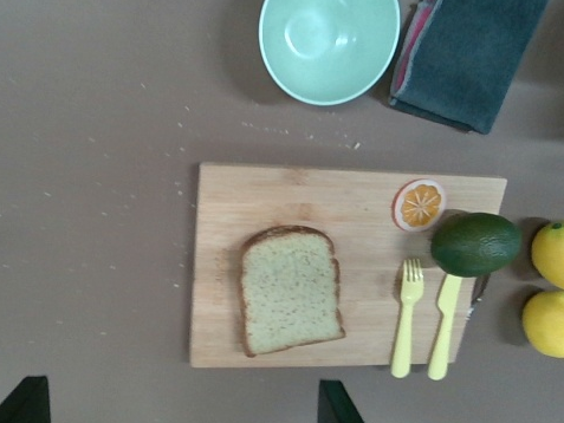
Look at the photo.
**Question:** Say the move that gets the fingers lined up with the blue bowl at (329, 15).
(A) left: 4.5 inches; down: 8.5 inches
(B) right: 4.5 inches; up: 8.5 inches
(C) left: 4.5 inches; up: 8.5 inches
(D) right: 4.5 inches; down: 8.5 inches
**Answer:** B

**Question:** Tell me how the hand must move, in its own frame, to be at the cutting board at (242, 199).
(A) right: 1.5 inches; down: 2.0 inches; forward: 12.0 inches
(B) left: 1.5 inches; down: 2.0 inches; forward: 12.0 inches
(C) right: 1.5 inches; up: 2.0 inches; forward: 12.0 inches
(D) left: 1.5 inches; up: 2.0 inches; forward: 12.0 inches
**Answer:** C

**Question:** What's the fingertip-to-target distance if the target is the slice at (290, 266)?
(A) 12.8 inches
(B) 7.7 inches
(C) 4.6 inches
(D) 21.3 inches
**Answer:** A

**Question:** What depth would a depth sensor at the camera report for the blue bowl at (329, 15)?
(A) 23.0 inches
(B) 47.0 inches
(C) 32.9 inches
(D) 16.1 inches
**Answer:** D

